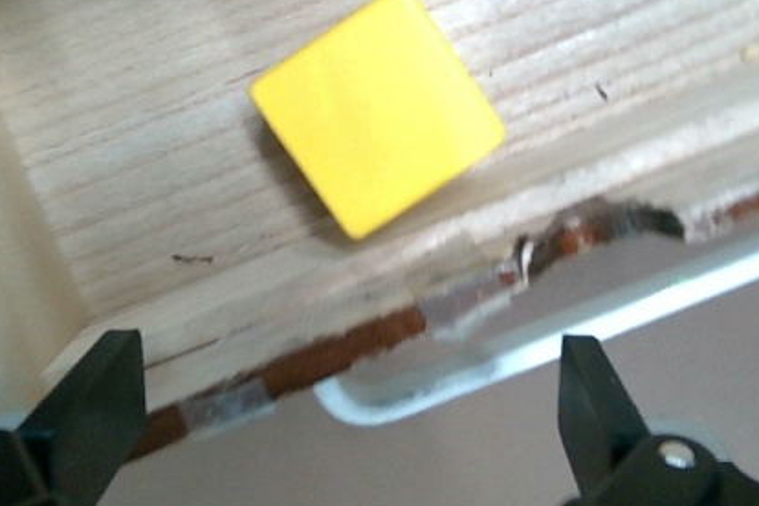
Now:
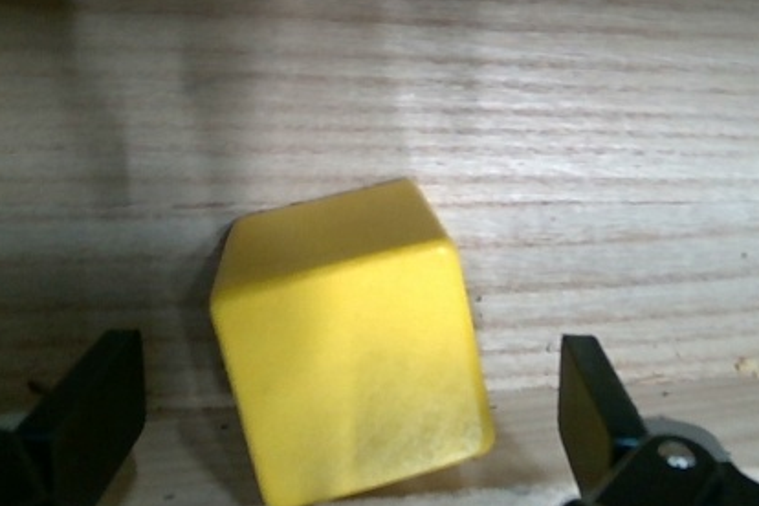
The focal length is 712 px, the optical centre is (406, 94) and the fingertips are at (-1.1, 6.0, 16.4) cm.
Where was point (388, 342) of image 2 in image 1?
[388, 76]
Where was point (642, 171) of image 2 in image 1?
out of view
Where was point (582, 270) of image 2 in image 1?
[567, 20]
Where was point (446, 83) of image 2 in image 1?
out of view
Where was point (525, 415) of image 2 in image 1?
[561, 146]
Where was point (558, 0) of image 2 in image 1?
out of view
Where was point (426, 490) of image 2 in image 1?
[479, 203]
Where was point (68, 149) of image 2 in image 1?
[135, 68]
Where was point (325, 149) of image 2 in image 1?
out of view
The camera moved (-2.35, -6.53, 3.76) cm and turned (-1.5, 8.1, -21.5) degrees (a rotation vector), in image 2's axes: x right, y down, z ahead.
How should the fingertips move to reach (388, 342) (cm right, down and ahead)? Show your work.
In image 1: (388, 76)
Lens distortion: small
With the camera's turn undone = (388, 76) rotated by (1.5, -8.1, 21.5) degrees = (300, 33)
Shift in y = 33 - 342 = -309 px
Pixels from centre = 33 - 94 = -61 px
Depth = (focal length × move down - pixels from centre × move ahead) / shift = (712 × (-6.53) - (-61) × 3.76) / (-309) = (-4649.36 - (-229.36)) / (-309) = -4420 / (-309) = 14.3 cm
Right of the camera = (x - centre x) × depth / focal length = (388 - 406) × 14.3 / 712 = -0.4 cm
Down from the camera = (y - centre y) × depth / focal length = (342 - 94) × 14.3 / 712 = 5.0 cm
Offset = (right, down, depth) - fingertips = (-0.4, 5.0, 14.3) - (-1.1, 6.0, 16.4) = (0.7, -1.0, -2.1) cm
Between the fingers? maybe
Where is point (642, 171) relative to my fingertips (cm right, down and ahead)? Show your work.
In image 1: out of view, so can't triangulate
Estimated depth ≈ 20.0 cm
Right of the camera = (x - centre x) × depth / focal length = (642 - 406) × 20.0 / 712 = 6.6 cm
Down from the camera = (y - centre y) × depth / focal length = (171 - 94) × 20.0 / 712 = 2.2 cm
Offset = (right, down, depth) - fingertips = (6.6, 2.2, 20.0) - (-1.1, 6.0, 16.4) = (7.7, -3.8, 3.6) cm
Between the fingers? no
